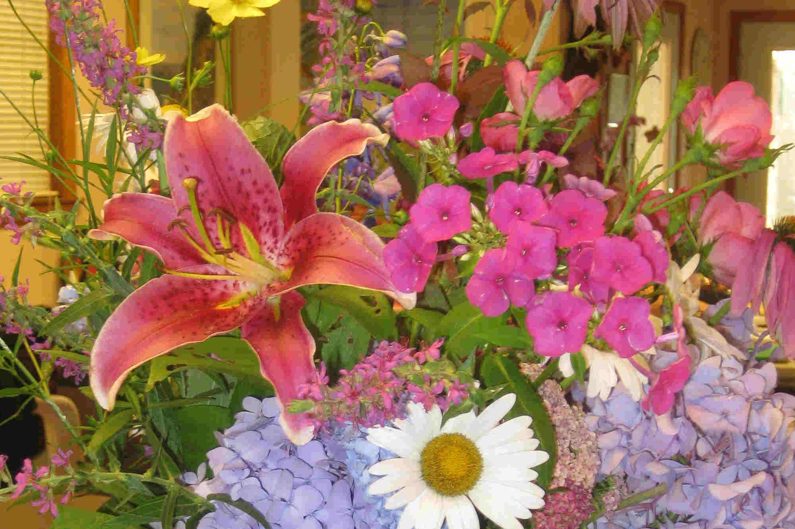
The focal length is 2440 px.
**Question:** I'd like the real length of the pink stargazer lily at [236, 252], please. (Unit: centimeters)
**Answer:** 17.9 centimeters

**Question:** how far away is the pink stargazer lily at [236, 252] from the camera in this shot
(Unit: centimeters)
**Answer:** 115.0 centimeters

